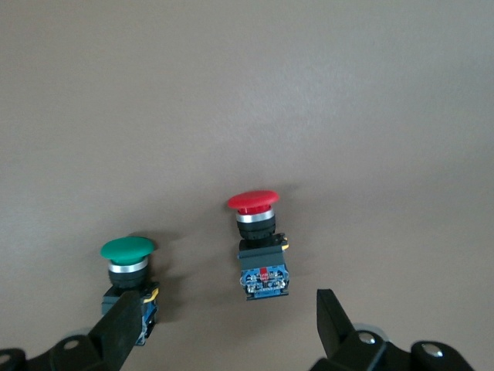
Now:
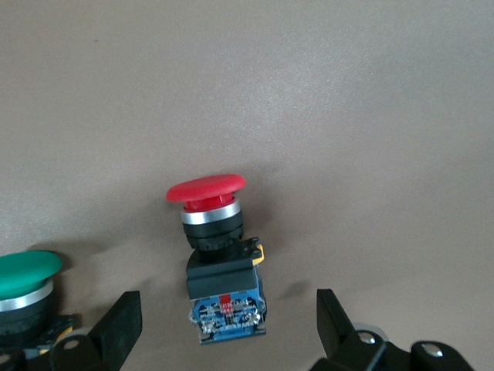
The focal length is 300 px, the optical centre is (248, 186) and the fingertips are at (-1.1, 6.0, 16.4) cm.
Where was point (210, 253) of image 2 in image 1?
[254, 241]
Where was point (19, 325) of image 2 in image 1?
[132, 282]
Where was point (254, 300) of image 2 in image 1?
[281, 272]
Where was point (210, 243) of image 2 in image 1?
[255, 235]
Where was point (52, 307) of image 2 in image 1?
[147, 274]
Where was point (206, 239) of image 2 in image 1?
[252, 232]
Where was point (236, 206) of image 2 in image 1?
[272, 212]
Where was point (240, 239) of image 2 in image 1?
[273, 233]
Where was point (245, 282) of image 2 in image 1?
[276, 260]
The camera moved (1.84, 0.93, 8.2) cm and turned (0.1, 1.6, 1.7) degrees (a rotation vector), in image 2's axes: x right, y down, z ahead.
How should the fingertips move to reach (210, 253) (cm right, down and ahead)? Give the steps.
Match in image 1: (254, 241)
Lens distortion: small
Corrected for the turn = (254, 241) rotated by (-0.1, -1.6, -1.7) degrees = (247, 241)
Disparity in x = 247 - 210 = 37 px
Pixels from centre = 247 - 248 = -1 px
Depth = (focal length · move right - pixels from centre · move ahead) / disparity = (300 · 1.84 - (-1) · 8.2) / 37 = (552 - (-8.2)) / 37 = 560.2 / 37 = 15.1 cm
Right of the camera = (x - centre x) · depth / focal length = (210 - 248) · 15.1 / 300 = -1.9 cm
Down from the camera = (y - centre y) · depth / focal length = (253 - 186) · 15.1 / 300 = 3.4 cm
From the fingertips = (right, down, depth) - fingertips = (-1.9, 3.4, 15.1) - (-1.1, 6.0, 16.4) = (-0.8, -2.6, -1.3) cm
Would closing now pinch that exact spot? no
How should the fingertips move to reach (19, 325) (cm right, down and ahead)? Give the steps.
Match in image 1: (132, 282)
Lens distortion: small
Corrected for the turn = (132, 282) rotated by (-0.1, -1.6, -1.7) degrees = (125, 287)
Disparity in x = 125 - 19 = 106 px
Pixels from centre = 125 - 248 = -123 px
Depth = (focal length · move right - pixels from centre · move ahead) / disparity = (300 · 1.84 - (-123) · 8.2) / 106 = (552 - (-1008.6)) / 106 = 1560.6 / 106 = 14.7 cm
Right of the camera ≈ -11.4 cm
Down from the camera ≈ 6.9 cm
From the fingertips = (right, down, depth) - fingertips = (-11.4, 6.9, 14.7) - (-1.1, 6.0, 16.4) = (-10.3, 0.9, -1.7) cm
Would closing now pinch that exact spot? no
